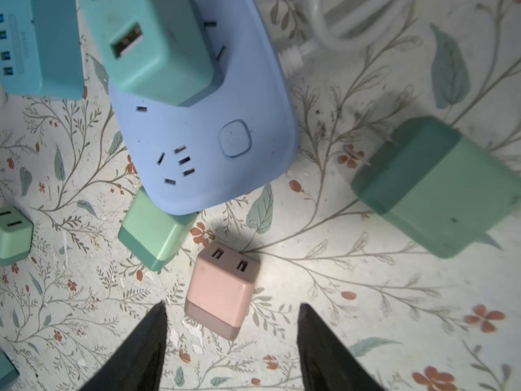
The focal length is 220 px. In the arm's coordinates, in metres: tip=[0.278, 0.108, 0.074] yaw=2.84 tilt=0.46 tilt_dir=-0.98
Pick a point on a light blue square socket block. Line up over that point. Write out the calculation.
Light blue square socket block: pixel (34, 27)
Where the gripper would land: (262, 252)
Offset right in the picture ≈ -0.146 m
Offset up in the picture ≈ 0.138 m
Picture right, in the arm's axes = (cos(yaw), sin(yaw)) = (cos(2.84), sin(2.84)) = (-0.955, 0.297)
Picture up, in the arm's axes = (-sin(yaw), cos(yaw)) = (-0.297, -0.955)
Move = offset right * picture right + offset up * picture up = -0.146 * (-0.955, 0.297) + 0.138 * (-0.297, -0.955) = (0.098, -0.175) m
Target = tip + move = (0.278, 0.108) + (0.098, -0.175) = (0.376, -0.067) m
Distance to move = sqrt(0.098^2 + (-0.175)^2) = 0.201 m
Lined up to begin with (within 0.02 m)? 0.201 >= 0.02, so no
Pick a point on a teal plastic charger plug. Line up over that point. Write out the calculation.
Teal plastic charger plug: pixel (6, 227)
Where the gripper would land: (262, 252)
Offset right in the picture ≈ -0.258 m
Offset up in the picture ≈ -0.009 m, ignoring height (the point only appears above the landing spot because of the viewpoint)
Picture right, in the arm's axes = (cos(yaw), sin(yaw)) = (cos(2.84), sin(2.84)) = (-0.955, 0.297)
Picture up, in the arm's axes = (-sin(yaw), cos(yaw)) = (-0.297, -0.955)
Move = offset right * picture right + offset up * picture up = -0.258 * (-0.955, 0.297) + (-0.009) * (-0.297, -0.955) = (0.249, -0.068) m
Target = tip + move = (0.278, 0.108) + (0.249, -0.068) = (0.527, 0.040) m
Distance to move = sqrt(0.249^2 + (-0.068)^2) = 0.258 m
Lined up to begin with (within 0.02 m)? 0.258 >= 0.02, so no
